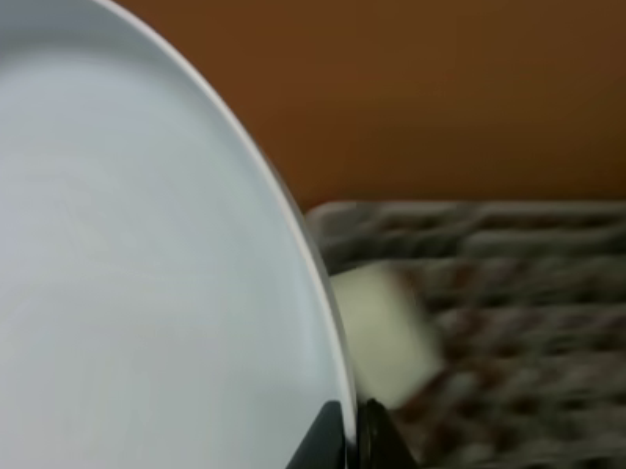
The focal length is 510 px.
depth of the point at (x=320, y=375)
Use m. The camera sees the point at (x=320, y=375) at a depth of 0.118 meters.
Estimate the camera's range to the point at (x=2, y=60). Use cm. The camera is separated from the point at (x=2, y=60) by 14.2 centimeters.
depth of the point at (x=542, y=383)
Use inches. The distance from the camera to the point at (x=542, y=383) is 16.8 inches.
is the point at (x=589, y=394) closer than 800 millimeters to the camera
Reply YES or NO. YES
